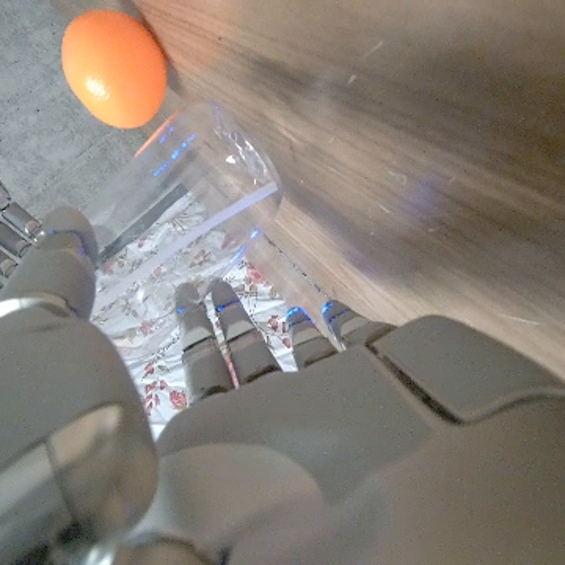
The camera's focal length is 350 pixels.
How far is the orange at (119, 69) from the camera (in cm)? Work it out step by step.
Physical span ≈ 7.2 cm
Edge pixels: (63, 69), (165, 69)
Apparent span = 165 − 63 = 102 px
Distance from the camera = focal length × physical span ÷ apparent span = 350 × 7.2 ÷ 102 = 24.7 cm
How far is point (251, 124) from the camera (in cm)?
22.0
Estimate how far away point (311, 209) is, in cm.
22.8
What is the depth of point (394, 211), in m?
0.15
